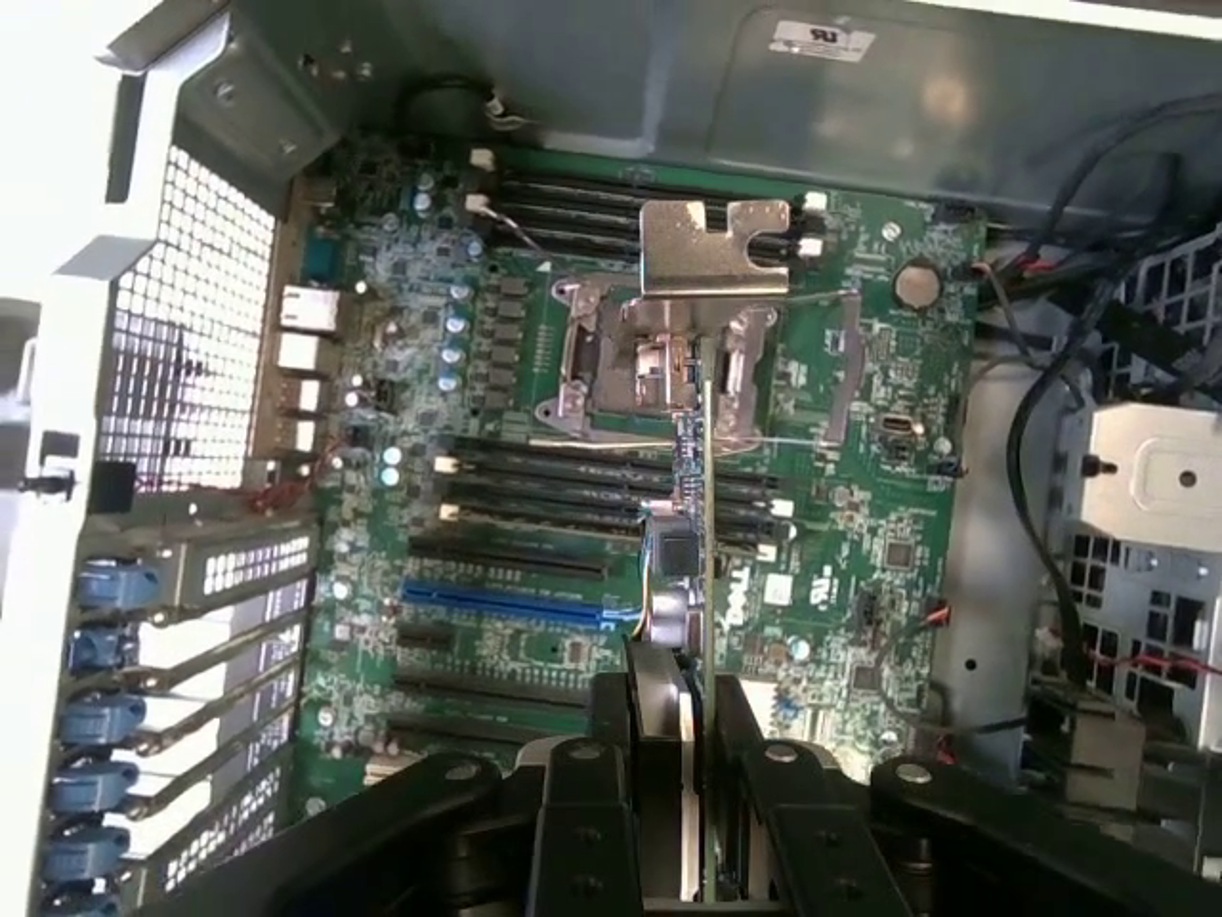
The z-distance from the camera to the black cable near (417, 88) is 29.5 cm.
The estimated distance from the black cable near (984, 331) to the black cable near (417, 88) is 26.7 cm.
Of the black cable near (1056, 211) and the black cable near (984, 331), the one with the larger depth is the black cable near (984, 331).
